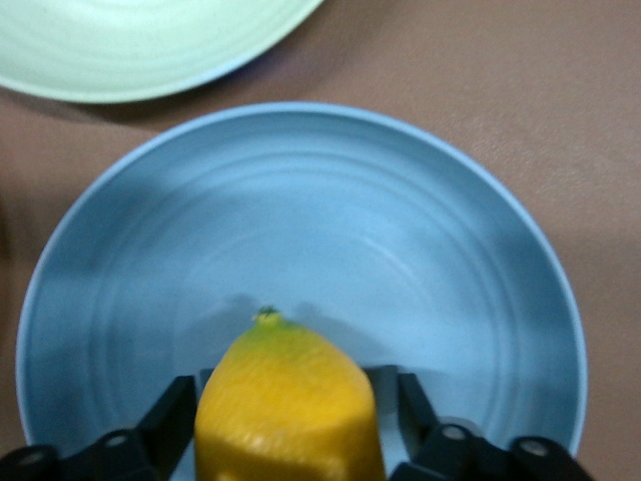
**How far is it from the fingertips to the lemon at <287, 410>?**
57mm

